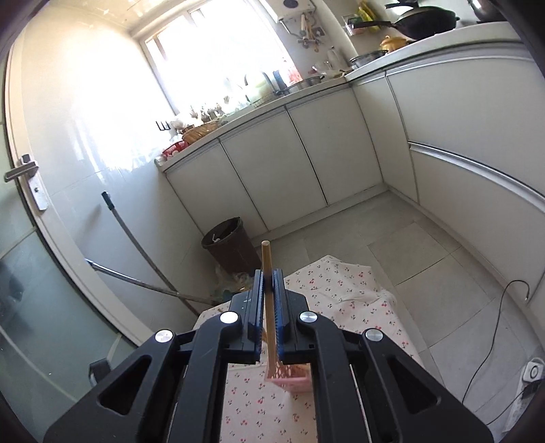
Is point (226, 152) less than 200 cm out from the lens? yes
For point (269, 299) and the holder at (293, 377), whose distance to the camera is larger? holder at (293, 377)
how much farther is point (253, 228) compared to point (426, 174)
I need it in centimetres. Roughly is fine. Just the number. 64
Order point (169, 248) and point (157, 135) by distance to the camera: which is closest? point (169, 248)
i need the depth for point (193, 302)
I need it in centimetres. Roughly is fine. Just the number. 89
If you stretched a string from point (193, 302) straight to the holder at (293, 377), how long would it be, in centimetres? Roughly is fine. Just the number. 74
